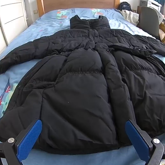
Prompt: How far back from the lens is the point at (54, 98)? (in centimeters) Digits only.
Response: 20.7

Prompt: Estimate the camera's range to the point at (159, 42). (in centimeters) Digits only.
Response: 44.3

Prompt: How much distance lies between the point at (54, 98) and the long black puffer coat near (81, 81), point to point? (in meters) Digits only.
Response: 0.073

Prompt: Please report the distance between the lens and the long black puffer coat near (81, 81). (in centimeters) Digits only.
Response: 22.9

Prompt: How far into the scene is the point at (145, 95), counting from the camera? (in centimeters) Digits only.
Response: 19.5

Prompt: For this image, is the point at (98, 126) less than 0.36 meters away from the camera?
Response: Yes

